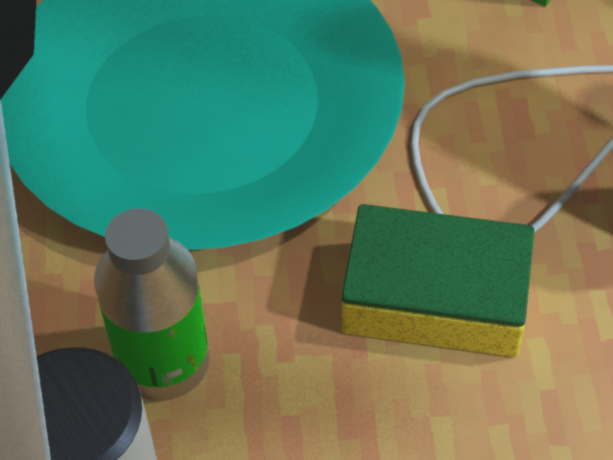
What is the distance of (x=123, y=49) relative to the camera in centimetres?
88.8

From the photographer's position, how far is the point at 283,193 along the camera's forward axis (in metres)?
0.810

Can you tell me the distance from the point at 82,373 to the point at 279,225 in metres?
0.198

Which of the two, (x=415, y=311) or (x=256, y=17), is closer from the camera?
(x=415, y=311)

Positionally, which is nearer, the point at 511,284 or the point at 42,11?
the point at 511,284

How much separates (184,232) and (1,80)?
0.582 metres

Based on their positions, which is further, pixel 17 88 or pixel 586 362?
pixel 17 88

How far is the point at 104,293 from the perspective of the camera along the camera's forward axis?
0.681 m

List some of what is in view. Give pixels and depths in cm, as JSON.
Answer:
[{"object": "sponge", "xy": [438, 280], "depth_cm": 74.1}, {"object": "bottle", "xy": [152, 306], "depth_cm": 67.5}]

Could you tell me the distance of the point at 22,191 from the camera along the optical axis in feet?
2.721

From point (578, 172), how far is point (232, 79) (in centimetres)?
22.2

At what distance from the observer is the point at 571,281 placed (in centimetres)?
78.4

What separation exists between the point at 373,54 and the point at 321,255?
144 mm

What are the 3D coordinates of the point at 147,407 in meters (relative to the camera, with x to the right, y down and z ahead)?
(-0.085, 0.095, 0.743)

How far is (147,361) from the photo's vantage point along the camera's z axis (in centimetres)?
71.1

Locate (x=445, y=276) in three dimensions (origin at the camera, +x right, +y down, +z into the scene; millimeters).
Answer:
(75, 25, 742)

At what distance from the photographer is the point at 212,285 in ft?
2.584

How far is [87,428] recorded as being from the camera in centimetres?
60.1
